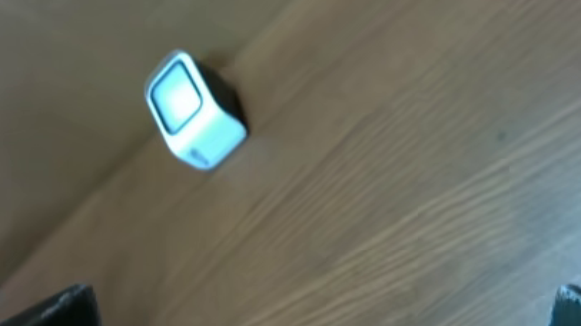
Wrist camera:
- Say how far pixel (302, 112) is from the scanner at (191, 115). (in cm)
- My estimate is 14.0cm.
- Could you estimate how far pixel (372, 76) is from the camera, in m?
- 0.478m, roughly.
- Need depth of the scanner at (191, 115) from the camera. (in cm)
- It's 57.3cm away.
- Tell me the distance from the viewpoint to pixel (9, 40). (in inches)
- Depth: 23.8in.
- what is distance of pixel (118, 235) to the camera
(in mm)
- Depth: 732mm.
